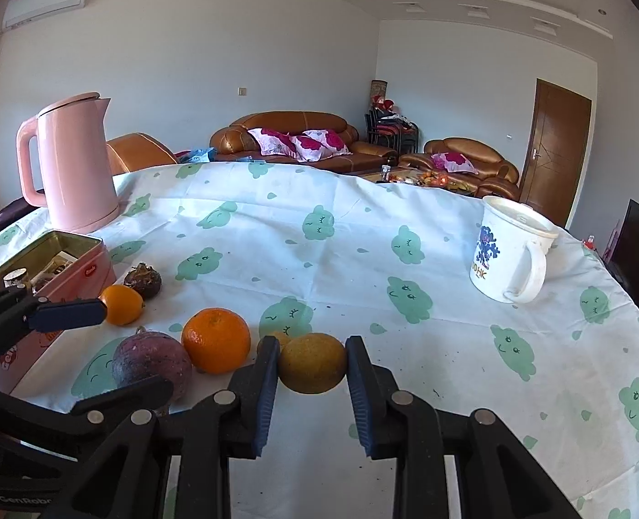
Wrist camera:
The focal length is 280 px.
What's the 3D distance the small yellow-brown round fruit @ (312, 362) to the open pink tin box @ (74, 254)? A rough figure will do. 35 centimetres
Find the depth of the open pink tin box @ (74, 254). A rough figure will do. 26 centimetres
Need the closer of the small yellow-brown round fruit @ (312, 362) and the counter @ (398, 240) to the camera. The small yellow-brown round fruit
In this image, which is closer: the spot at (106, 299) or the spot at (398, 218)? The spot at (106, 299)
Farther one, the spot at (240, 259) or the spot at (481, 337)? The spot at (240, 259)
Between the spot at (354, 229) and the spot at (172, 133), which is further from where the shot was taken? The spot at (172, 133)
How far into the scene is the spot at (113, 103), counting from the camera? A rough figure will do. 159 centimetres
